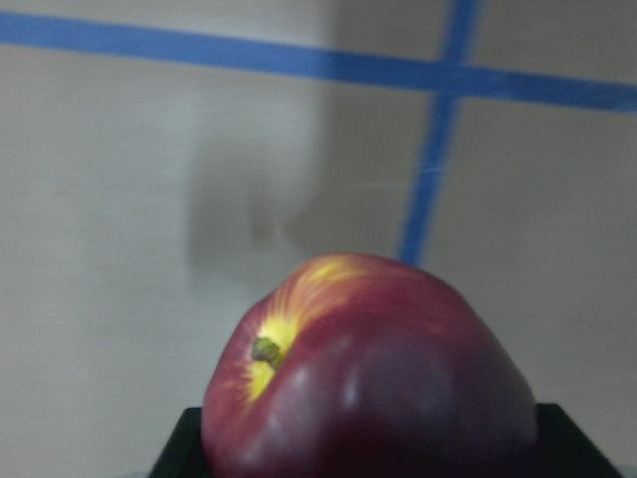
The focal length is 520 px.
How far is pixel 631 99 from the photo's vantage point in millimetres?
182

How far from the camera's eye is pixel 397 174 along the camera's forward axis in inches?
7.42

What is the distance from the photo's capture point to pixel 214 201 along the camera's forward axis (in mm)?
190

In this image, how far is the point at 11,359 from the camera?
209 mm

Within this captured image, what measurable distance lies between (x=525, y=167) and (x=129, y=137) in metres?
0.143

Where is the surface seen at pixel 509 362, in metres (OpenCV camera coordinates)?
(0.055, 0.035, 0.147)

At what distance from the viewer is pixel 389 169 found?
0.188 meters

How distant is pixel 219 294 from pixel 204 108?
7.1 cm

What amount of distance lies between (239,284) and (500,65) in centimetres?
12.4

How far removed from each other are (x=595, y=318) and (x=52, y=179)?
0.218 metres

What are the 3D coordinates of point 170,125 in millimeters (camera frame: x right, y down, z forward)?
(-51, -39, 180)

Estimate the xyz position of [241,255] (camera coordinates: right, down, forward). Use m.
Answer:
(-0.029, 0.006, 0.198)

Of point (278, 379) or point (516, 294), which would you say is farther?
point (516, 294)

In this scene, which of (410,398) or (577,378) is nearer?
(410,398)

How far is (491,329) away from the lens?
0.213 m

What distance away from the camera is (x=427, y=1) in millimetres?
168

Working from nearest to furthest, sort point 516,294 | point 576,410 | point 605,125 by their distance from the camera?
1. point 605,125
2. point 516,294
3. point 576,410

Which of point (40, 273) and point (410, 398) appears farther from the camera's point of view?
point (40, 273)

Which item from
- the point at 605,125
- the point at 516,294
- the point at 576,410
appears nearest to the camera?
the point at 605,125

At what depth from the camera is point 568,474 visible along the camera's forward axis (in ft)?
0.394

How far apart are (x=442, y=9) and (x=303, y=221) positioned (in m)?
0.087

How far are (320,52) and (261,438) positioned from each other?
0.400 feet

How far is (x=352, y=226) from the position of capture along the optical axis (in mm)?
195
